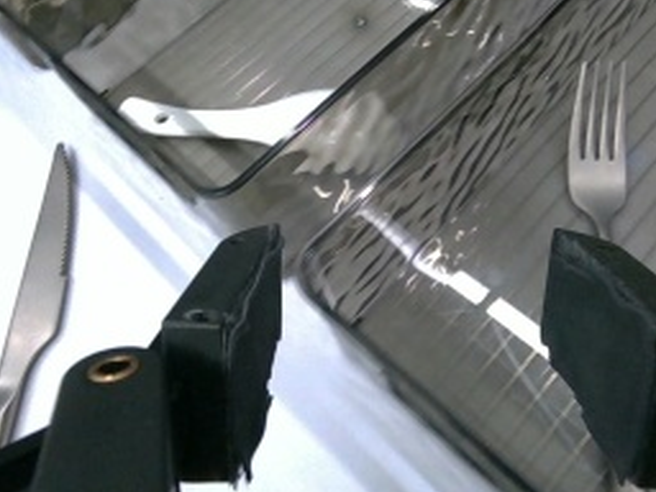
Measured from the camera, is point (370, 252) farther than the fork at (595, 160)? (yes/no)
no
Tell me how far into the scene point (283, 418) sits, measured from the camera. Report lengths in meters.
It's roughly 0.212 meters from the lens.
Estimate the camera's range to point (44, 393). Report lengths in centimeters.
Depth: 23.3 centimeters.
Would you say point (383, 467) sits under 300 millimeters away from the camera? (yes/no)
yes
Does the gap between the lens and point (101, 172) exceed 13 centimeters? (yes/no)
yes
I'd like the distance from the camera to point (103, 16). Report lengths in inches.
Approximately 11.4 inches.
